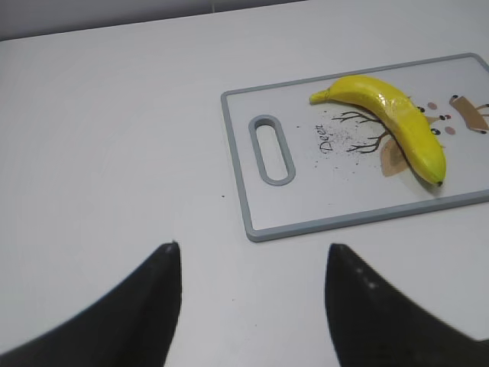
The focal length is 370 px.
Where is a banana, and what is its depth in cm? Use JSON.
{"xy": [364, 91], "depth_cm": 45.2}
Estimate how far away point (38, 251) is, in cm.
37.9
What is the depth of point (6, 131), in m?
0.49
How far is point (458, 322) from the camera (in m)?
0.32
